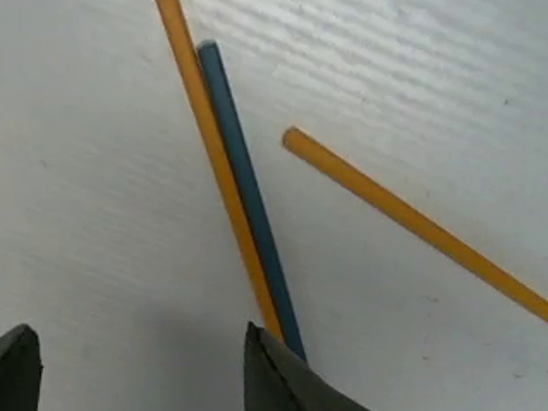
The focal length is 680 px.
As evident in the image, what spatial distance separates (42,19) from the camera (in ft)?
0.747

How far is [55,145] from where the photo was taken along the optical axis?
0.766 ft

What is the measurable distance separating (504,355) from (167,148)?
0.449 feet

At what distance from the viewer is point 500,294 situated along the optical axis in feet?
0.789

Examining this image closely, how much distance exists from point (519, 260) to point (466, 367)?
0.134 ft

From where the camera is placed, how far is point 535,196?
9.29 inches

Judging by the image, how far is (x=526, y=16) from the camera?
229 millimetres

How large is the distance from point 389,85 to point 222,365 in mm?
113

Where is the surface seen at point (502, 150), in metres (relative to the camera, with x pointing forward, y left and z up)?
(0.234, -0.073, 0.017)

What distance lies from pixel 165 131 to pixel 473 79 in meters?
0.101

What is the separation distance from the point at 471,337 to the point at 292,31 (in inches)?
4.75

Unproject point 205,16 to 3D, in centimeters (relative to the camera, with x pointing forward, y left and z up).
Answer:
(22.8, 2.3, 6.2)

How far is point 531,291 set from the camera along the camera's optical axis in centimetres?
23.9

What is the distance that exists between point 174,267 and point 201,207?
0.024 meters

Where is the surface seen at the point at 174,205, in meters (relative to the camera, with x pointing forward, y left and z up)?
(0.236, 0.035, 0.000)

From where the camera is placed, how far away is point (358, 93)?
23.2 centimetres

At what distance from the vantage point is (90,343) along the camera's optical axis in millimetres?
243

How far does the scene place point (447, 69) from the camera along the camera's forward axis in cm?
23.1
